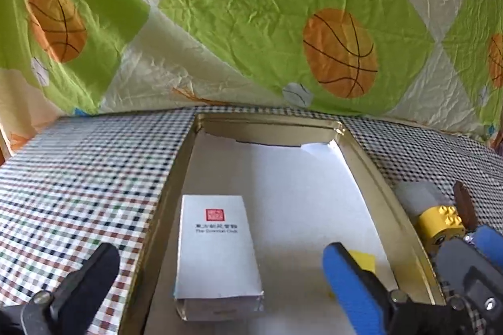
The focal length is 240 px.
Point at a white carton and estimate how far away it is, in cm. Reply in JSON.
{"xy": [217, 285], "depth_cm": 10.4}
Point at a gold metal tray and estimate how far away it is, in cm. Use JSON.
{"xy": [408, 260], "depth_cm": 14.2}
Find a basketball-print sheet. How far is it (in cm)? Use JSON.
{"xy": [377, 8], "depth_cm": 28.4}
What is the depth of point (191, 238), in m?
0.127
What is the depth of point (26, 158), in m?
0.325
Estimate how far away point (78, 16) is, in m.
0.311
